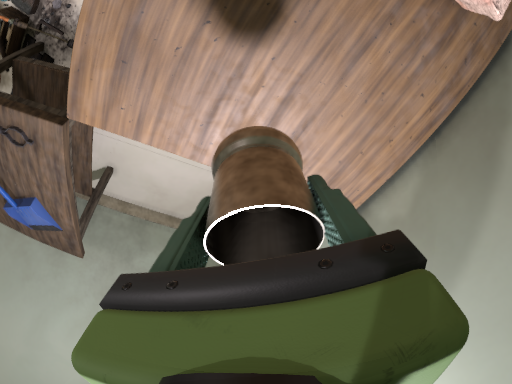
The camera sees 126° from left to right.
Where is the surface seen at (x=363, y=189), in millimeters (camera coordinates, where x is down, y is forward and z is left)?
(-5, 441, -220)

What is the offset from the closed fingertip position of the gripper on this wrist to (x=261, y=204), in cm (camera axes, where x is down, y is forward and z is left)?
(0.0, -7.1, 0.3)

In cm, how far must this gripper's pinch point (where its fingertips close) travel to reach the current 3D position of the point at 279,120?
17.9

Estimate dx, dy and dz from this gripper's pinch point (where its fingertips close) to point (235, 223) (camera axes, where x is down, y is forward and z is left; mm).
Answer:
(20, 1, 22)

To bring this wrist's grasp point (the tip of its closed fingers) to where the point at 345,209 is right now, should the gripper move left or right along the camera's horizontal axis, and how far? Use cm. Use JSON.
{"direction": "right", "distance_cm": 4.1}

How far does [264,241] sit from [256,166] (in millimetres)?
71

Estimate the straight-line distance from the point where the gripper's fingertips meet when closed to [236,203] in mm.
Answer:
68

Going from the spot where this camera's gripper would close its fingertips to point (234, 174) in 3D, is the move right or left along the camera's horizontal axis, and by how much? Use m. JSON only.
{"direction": "left", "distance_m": 0.018}

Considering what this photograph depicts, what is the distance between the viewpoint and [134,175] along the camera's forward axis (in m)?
1.363

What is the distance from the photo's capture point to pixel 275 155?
0.489 ft

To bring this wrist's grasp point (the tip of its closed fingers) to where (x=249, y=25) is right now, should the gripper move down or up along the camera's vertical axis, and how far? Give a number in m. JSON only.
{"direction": "up", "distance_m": 0.203}

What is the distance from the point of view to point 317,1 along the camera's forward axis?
7.99 inches

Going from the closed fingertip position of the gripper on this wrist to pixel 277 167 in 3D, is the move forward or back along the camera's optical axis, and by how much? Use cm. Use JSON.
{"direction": "back", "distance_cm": 4.7}

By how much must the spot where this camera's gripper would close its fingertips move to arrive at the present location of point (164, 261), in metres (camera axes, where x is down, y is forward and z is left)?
(0.028, -0.081, 0.050)

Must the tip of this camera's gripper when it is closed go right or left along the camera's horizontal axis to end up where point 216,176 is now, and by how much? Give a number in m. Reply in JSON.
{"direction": "left", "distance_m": 0.033}

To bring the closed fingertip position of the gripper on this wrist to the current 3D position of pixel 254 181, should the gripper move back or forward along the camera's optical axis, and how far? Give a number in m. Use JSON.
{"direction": "back", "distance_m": 0.058}

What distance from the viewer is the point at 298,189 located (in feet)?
0.428

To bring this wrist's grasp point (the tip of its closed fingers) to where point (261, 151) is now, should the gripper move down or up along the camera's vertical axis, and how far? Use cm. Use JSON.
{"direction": "up", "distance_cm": 3.2}

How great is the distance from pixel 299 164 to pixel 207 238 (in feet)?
0.292
